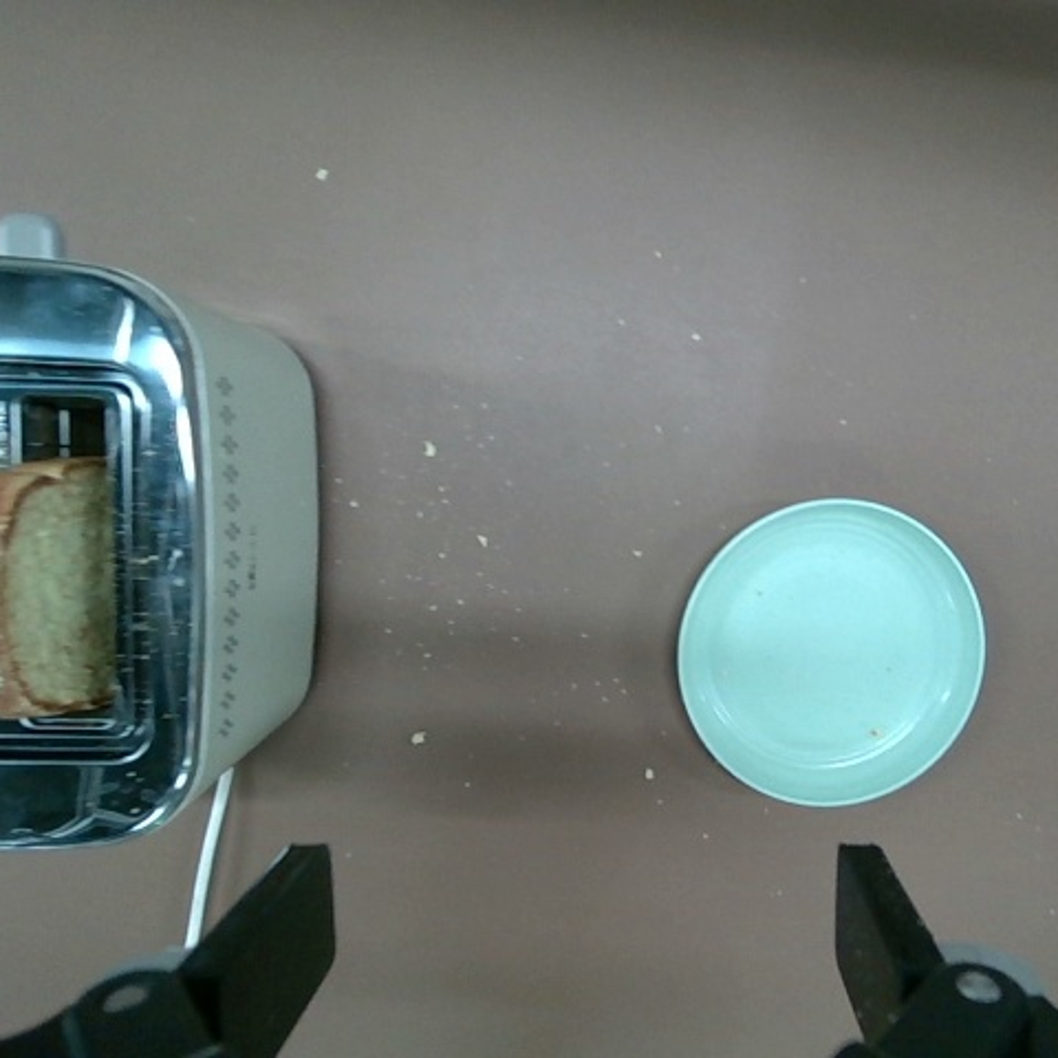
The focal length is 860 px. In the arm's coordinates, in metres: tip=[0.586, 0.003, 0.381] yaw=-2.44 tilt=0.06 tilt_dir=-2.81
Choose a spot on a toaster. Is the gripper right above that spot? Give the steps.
Toaster: pixel (73, 358)
Where the gripper would land: (591, 570)
Offset right in the image ≈ -0.207 m
Offset up in the image ≈ 0.120 m
Image right, in the arm's axes = (cos(yaw), sin(yaw)) = (cos(-2.44), sin(-2.44)) = (-0.764, -0.645)
Image up, in the arm's axes = (-sin(yaw), cos(yaw)) = (0.645, -0.764)
Move = offset right × image right + offset up × image up = -0.207 × (-0.764, -0.645) + 0.120 × (0.645, -0.764) = (0.236, 0.042) m
New position = tip + move = (0.586, 0.003) + (0.236, 0.042) = (0.822, 0.045) m
Distance to move = √(0.236² + 0.042²) = 0.240 m
Lined up (within 0.02 m)? 0.240 ≥ 0.02, so no
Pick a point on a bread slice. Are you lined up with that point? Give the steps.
Bread slice: pixel (34, 541)
Where the gripper would land: (591, 570)
Offset right in the image ≈ -0.216 m
Offset up in the image ≈ 0.048 m
Image right, in the arm's axes = (cos(yaw), sin(yaw)) = (cos(-2.44), sin(-2.44)) = (-0.764, -0.645)
Image up, in the arm's axes = (-sin(yaw), cos(yaw)) = (0.645, -0.764)
Move = offset right × image right + offset up × image up = -0.216 × (-0.764, -0.645) + 0.048 × (0.645, -0.764) = (0.196, 0.103) m
New position = tip + move = (0.586, 0.003) + (0.196, 0.103) = (0.782, 0.106) m
Distance to move = √(0.196² + 0.103²) = 0.221 m
Lined up (within 0.02 m)? 0.221 ≥ 0.02, so no
